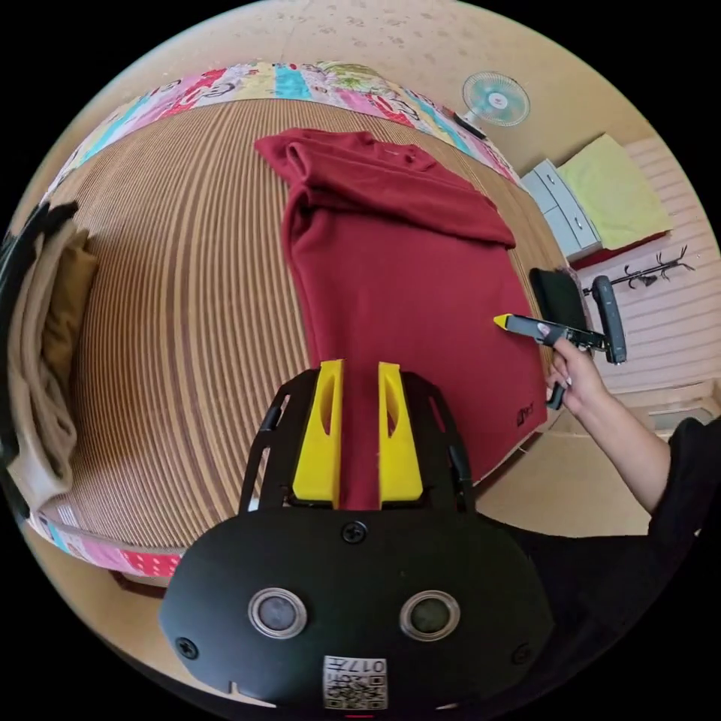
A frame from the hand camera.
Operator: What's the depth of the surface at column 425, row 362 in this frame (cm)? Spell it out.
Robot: Twenty-six centimetres.
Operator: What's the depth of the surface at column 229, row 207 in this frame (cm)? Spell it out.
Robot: Nineteen centimetres.
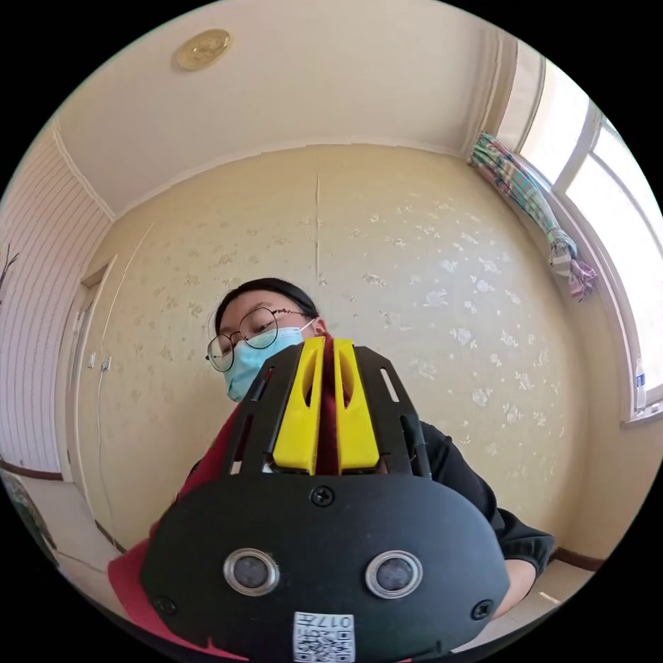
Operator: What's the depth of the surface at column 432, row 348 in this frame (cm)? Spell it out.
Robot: Sixty-six centimetres.
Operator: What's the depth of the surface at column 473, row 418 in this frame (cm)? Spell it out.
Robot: Fifty-seven centimetres.
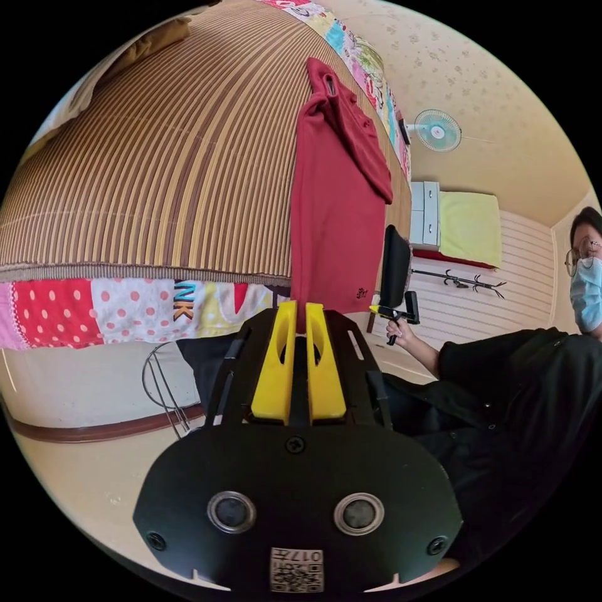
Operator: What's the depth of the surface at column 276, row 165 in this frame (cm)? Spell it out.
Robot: Twenty-one centimetres.
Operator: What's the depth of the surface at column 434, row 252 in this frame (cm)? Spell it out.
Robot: Two hundred one centimetres.
